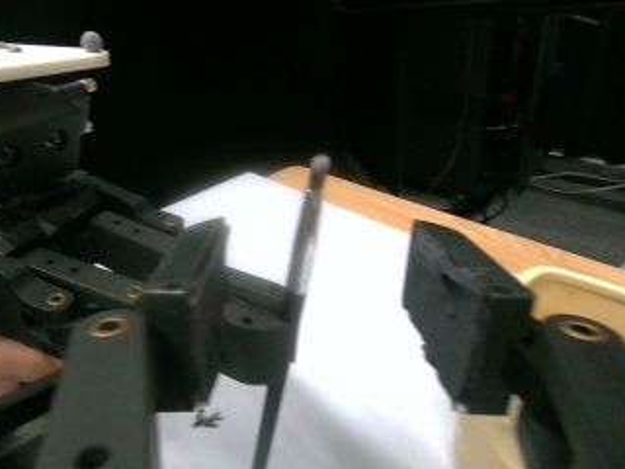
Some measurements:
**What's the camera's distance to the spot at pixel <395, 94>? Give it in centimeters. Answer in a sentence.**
In this image, the depth of the spot at pixel <395, 94> is roughly 146.8 centimeters.

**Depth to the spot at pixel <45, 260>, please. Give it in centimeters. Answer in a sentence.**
The estimated depth of the spot at pixel <45, 260> from the camera is 12.9 centimeters.

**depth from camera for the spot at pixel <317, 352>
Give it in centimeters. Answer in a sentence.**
In this image, the depth of the spot at pixel <317, 352> is roughly 34.9 centimeters.

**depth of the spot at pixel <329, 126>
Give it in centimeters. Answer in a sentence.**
The spot at pixel <329, 126> has a depth from the camera of 160.1 centimeters.

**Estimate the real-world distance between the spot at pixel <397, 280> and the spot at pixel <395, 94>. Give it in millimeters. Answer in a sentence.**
The spot at pixel <397, 280> and the spot at pixel <395, 94> are 1183 millimeters apart.

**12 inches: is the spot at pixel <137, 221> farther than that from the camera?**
no

